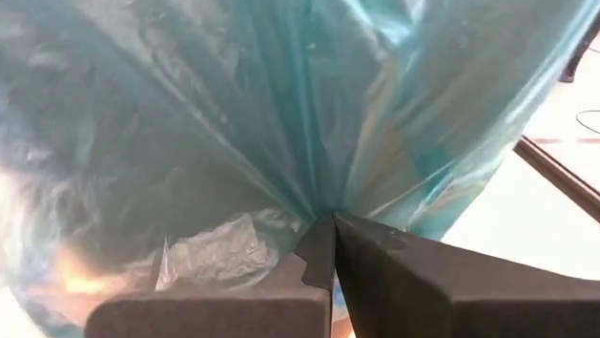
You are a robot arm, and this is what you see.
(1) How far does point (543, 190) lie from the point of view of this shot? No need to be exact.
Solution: Point (543, 190) appears at a camera distance of 15 inches.
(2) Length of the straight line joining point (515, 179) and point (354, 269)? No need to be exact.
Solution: Point (515, 179) and point (354, 269) sit about 17 inches from each other.
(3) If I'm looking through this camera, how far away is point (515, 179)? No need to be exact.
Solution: The estimated depth of point (515, 179) from the camera is 16 inches.
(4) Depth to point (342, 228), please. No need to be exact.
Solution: Looking through the camera, point (342, 228) is about 3 inches away.
